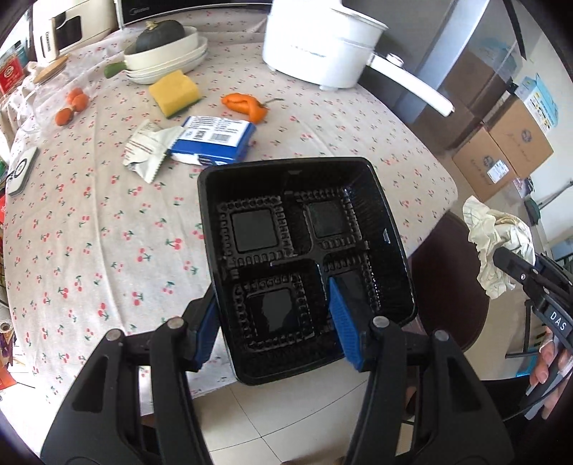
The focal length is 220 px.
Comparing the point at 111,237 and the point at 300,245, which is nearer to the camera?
the point at 300,245

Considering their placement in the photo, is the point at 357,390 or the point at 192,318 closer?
the point at 192,318

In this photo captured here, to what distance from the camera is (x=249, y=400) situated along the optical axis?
1.249 feet

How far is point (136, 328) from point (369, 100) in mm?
541

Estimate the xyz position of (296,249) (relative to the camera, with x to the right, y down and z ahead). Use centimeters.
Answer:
(1.1, 1.4, 12.9)

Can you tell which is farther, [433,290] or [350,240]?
[433,290]

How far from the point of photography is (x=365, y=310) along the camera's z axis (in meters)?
0.08

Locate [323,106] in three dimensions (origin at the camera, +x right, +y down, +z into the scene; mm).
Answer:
(79, -202, 331)

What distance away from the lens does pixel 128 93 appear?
27.8 cm

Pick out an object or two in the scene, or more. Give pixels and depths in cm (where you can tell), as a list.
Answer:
- dark green squash (161, 36)
- wooden lid (50, 70)
- orange pepper (245, 106): 26.2 cm
- yellow sponge (174, 91): 25.0 cm
- thin black tray (304, 250): 12.8 cm

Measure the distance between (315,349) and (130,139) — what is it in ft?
1.00

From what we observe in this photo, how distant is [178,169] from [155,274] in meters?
0.12

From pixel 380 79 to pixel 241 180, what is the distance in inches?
23.72

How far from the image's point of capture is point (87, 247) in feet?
0.57

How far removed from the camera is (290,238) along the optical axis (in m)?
0.13

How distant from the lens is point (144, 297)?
0.558 ft

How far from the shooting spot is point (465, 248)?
1.077 feet

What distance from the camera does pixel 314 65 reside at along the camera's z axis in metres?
0.31
